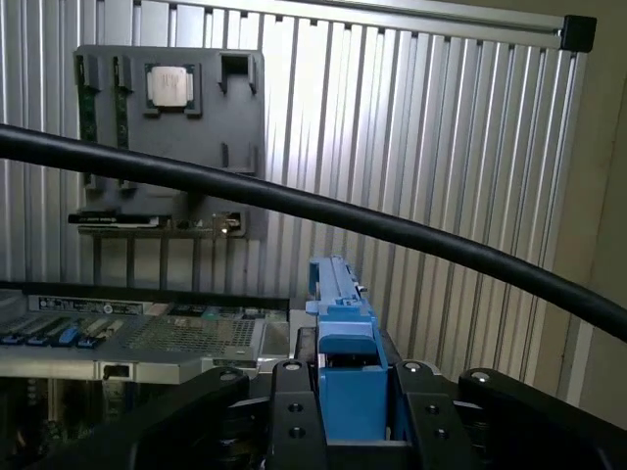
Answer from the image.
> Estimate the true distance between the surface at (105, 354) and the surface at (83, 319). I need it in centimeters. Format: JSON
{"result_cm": 12.9}
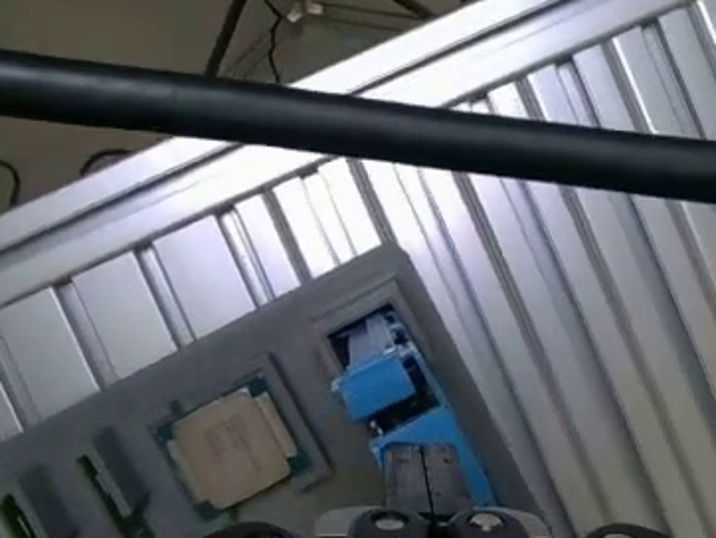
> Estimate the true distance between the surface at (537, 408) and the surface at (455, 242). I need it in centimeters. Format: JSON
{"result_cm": 8.1}
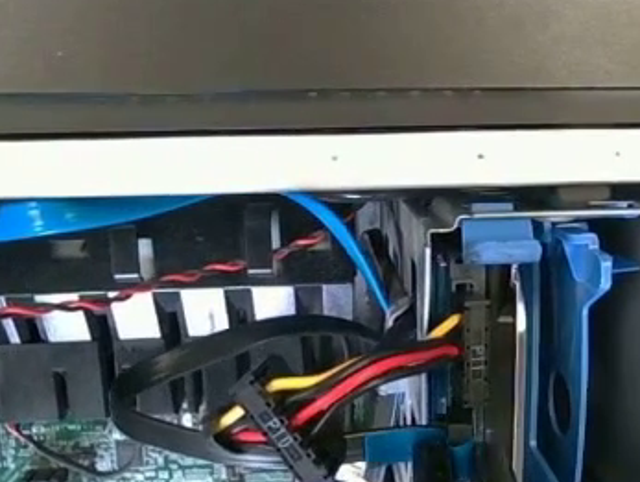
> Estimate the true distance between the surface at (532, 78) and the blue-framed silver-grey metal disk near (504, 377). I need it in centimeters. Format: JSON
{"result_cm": 7.2}
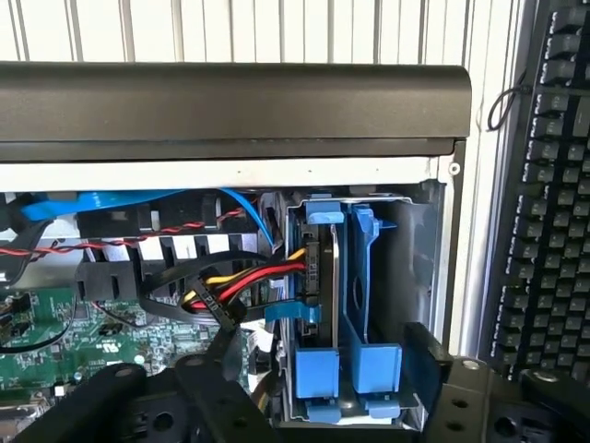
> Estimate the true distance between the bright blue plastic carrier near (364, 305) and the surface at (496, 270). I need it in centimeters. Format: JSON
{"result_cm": 20.5}
